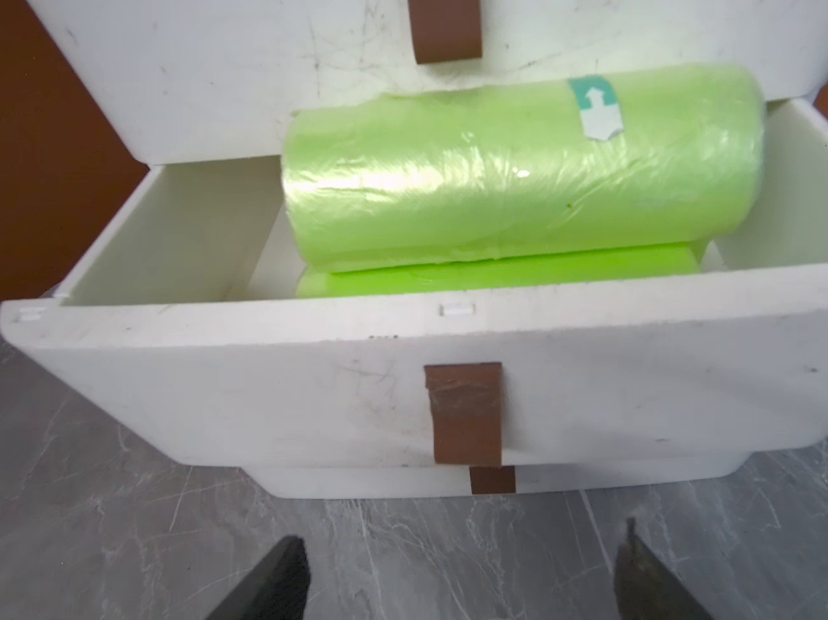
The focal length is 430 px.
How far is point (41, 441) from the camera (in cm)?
27.9
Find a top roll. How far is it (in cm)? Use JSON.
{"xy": [476, 174], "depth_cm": 11.8}
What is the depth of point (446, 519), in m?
0.221
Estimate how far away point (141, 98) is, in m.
0.150
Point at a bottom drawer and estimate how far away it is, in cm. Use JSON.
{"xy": [732, 360], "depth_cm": 11.5}
